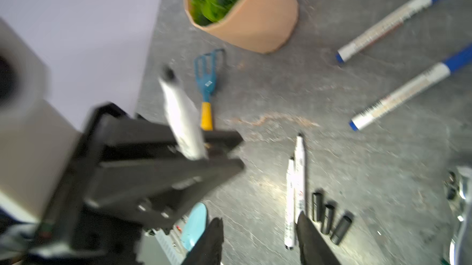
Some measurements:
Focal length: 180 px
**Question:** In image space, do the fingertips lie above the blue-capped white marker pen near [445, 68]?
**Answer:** No.

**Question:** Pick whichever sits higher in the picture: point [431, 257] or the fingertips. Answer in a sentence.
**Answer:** The fingertips are higher in the picture.

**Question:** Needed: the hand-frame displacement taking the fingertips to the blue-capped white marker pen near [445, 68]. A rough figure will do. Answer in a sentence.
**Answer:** It's 187 mm right, 54 mm up and 120 mm forward.

